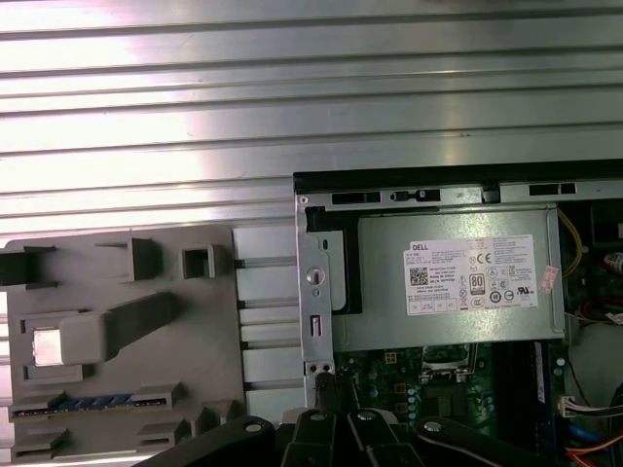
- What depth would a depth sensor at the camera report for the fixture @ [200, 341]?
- 36.9 cm
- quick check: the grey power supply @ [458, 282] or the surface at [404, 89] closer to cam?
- The grey power supply @ [458, 282]
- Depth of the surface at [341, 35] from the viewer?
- 38.9 cm
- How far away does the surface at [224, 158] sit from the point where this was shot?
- 38.1 cm
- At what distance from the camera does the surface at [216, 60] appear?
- 38.5 cm
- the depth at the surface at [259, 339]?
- 37.6 cm
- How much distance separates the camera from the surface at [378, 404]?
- 35.7 cm
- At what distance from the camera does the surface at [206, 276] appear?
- 37.1 cm
